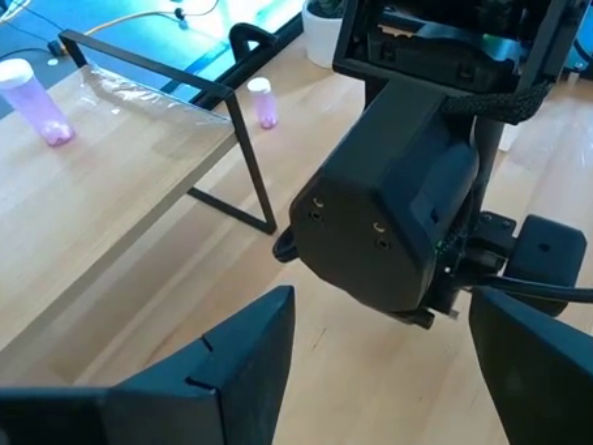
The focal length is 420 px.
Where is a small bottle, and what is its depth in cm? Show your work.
Position in the image: (13, 78)
Opposite edges: (20, 113), (44, 89)
Size in pixels = √((44 - 20)² + (113 - 89)²) = 34 px
True size ≈ 2.5 cm
Distance from the camera = focal length · true size / size in pixels = 420 · 2.5 / 34 = 30.9 cm
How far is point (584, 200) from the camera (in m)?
0.463
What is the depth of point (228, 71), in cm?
61.8
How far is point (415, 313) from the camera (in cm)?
21.8
